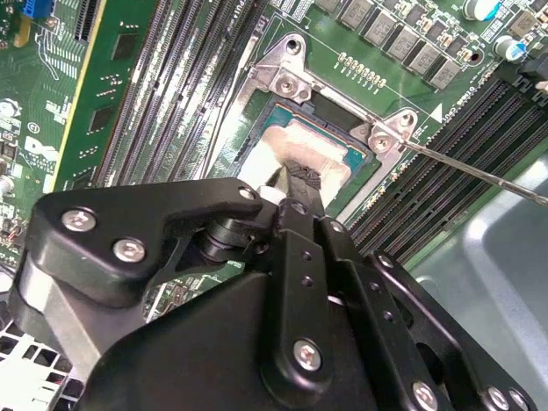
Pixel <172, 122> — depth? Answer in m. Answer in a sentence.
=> In camera coordinates, pixel <172, 122> has a depth of 0.149 m.
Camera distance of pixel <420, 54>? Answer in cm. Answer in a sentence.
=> Seen from the camera, pixel <420, 54> lies at a depth of 12.7 cm.
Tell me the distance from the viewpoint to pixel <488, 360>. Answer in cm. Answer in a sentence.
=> Relative to the camera, pixel <488, 360> sits at a depth of 9.2 cm.
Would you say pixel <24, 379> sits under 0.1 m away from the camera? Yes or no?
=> no
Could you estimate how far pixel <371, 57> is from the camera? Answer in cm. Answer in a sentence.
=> Pixel <371, 57> lies at roughly 13.3 cm from the camera.
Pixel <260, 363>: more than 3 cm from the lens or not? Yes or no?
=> yes
